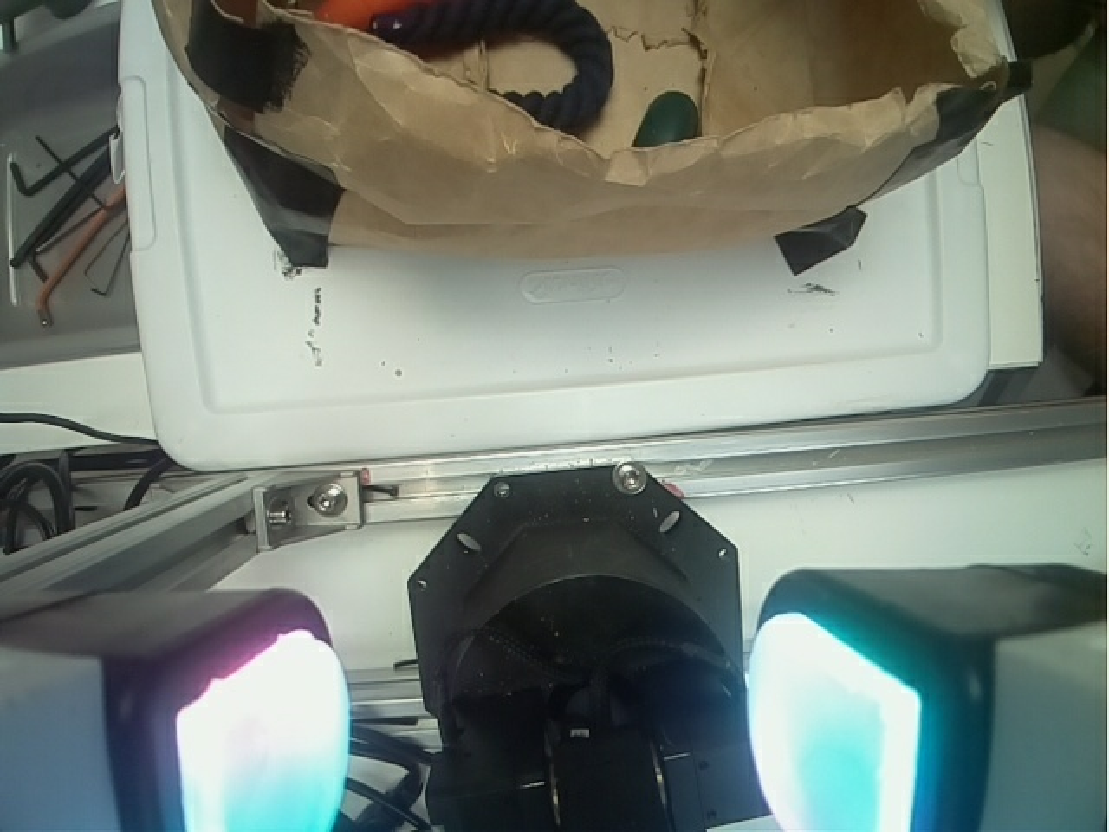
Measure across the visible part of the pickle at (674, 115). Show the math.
Physical size ~ 3.0 cm
Edges: (640, 123), (698, 110)
Size in pixels = sqrt((698 - 640)**2 + (123 - 110)**2) = 59 px
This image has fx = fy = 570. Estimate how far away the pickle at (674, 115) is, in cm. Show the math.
Depth = focal length * physical size / size in pixels = 570 * 3.0 / 59 = 29.0 cm
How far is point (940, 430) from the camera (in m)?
0.296
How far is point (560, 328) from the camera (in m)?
0.292
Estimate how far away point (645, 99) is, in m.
0.277
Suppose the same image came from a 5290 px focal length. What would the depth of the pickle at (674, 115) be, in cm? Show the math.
Depth = focal length * physical size / size in pixels = 5290 * 3.0 / 59 = 269.0 cm
